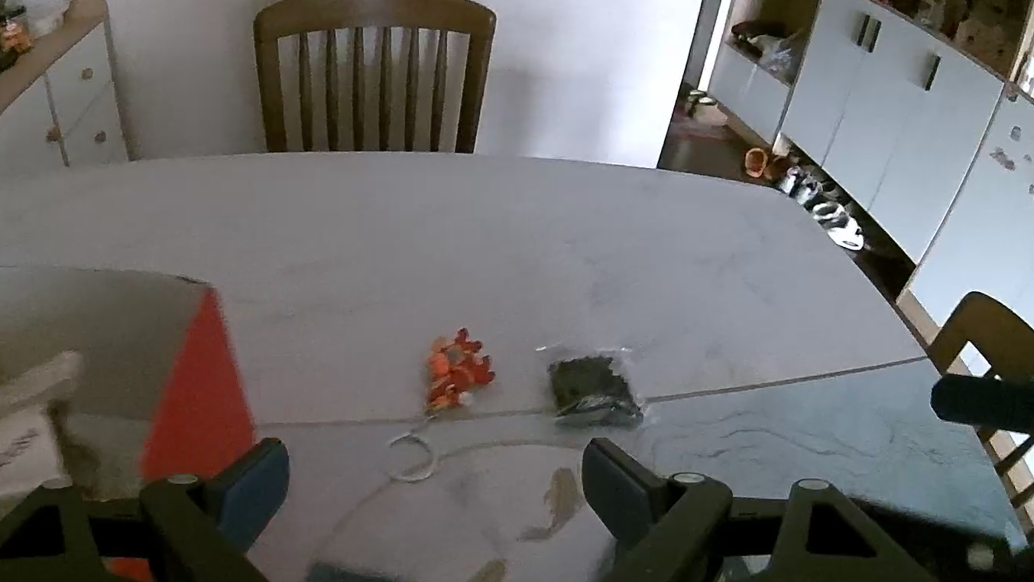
Wedging a spacer between the small dark packet seen at (592,386) and the wooden chair seen at (377,6), should it be placed just right or left of the small dark packet seen at (592,386) in the image?
left
Moving straight at a fixed speed, which of the wooden chair seen at (377,6) or the red-orange keychain charm seen at (460,371) would take the camera more seconds to touch?
the wooden chair
Someone ordered these by distance from the lens, farthest first: the wooden chair seen at (377,6), then the red-orange keychain charm seen at (460,371). Is that correct or wrong?
correct
A tray lid slides in from the camera's right side. Which is hidden first: the small dark packet seen at (592,386) or the wooden chair seen at (377,6)?
the small dark packet
